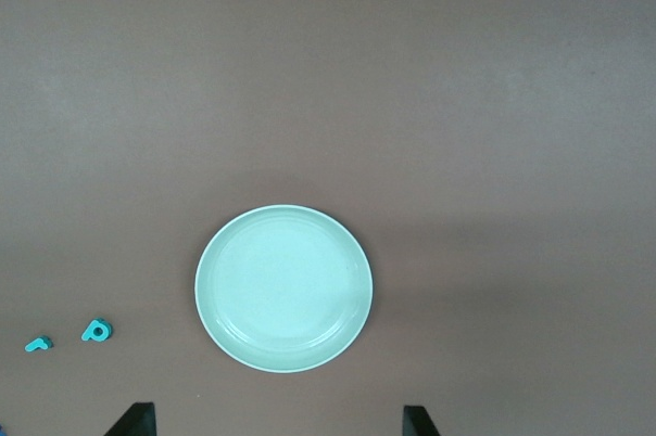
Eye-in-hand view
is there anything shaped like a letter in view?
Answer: yes, there are small blue letter-like pieces on the left.
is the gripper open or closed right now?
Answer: it's open
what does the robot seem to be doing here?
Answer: maybe moving small letter pieces onto a plate
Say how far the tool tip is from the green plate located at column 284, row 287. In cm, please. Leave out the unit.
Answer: 33.4
